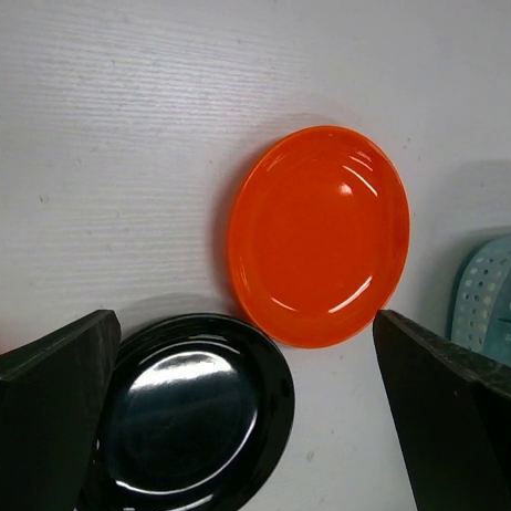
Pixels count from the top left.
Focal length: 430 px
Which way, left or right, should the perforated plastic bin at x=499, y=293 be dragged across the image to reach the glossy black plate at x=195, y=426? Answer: left
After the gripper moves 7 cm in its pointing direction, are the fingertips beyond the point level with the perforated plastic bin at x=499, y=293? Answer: no
